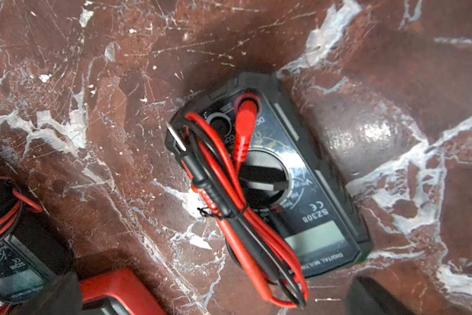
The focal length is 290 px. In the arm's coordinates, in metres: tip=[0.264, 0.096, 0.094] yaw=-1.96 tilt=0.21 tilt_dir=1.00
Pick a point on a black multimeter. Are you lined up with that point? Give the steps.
Black multimeter: at (271, 182)
Spot straight below the gripper: (231, 205)
Gap right in the picture ≈ 0.016 m
Gap up in the picture ≈ 0.002 m
Picture right, in the arm's axes = (cos(yaw), sin(yaw)) = (cos(-1.96), sin(-1.96)) = (-0.379, -0.925)
Picture up, in the arm's axes = (-sin(yaw), cos(yaw)) = (0.925, -0.379)
Move = gap right × picture right + gap up × picture up = 0.016 × (-0.379, -0.925) + 0.002 × (0.925, -0.379) = (-0.004, -0.016) m
Target = tip + move = (0.264, 0.096) + (-0.004, -0.016) = (0.260, 0.080) m
Distance to move = √((-0.004)² + (-0.016)²) = 0.016 m
Lined up (within 0.02 m)? 0.016 < 0.02, so yes
